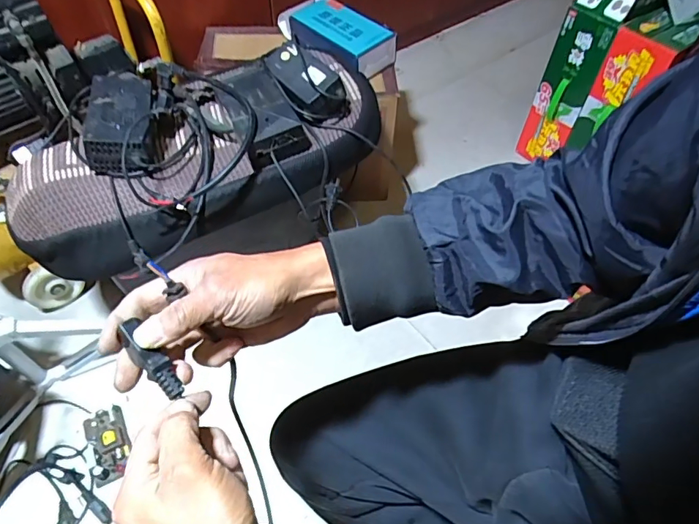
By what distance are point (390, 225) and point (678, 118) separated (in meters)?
0.19

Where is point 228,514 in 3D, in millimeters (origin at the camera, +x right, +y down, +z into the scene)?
(-69, 145, 271)

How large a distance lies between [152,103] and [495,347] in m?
0.62

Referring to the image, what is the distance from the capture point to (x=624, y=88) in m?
1.00

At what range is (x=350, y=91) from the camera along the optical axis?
31.33 inches

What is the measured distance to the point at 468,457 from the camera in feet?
1.56

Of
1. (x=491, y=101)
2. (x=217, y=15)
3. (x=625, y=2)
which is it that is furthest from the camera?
(x=491, y=101)

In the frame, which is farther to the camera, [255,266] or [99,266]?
[99,266]

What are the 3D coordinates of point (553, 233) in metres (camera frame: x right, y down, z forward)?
(0.149, -0.021, 0.349)

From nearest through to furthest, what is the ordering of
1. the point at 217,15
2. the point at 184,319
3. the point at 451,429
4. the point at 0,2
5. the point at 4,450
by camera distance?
the point at 184,319 < the point at 451,429 < the point at 0,2 < the point at 4,450 < the point at 217,15

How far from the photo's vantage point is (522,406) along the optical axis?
1.452ft

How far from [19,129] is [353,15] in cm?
66.6

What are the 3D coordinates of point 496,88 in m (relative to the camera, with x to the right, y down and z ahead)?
(0.449, -0.529, 1.453)

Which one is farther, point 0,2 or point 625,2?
point 625,2

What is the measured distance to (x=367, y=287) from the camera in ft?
1.18

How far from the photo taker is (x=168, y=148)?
75.0 centimetres

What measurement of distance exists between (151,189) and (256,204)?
156 mm

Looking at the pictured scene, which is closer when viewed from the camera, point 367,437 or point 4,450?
point 367,437

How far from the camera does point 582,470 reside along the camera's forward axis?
379mm

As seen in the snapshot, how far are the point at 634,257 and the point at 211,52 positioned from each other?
3.251 ft

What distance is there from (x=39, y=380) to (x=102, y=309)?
17.5 centimetres

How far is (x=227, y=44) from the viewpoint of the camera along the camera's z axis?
1044mm

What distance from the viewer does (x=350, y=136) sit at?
76.0 cm
